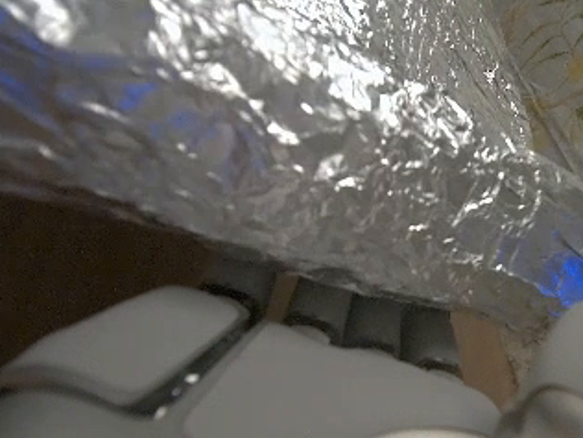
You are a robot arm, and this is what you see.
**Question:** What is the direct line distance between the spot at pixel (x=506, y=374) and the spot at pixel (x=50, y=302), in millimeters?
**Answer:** 436 mm

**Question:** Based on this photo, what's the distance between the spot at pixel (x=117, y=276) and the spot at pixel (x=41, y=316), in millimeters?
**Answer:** 27 mm

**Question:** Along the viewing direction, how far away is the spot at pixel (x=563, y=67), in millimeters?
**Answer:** 518 mm

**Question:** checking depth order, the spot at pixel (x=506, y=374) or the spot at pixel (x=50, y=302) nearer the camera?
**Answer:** the spot at pixel (x=50, y=302)

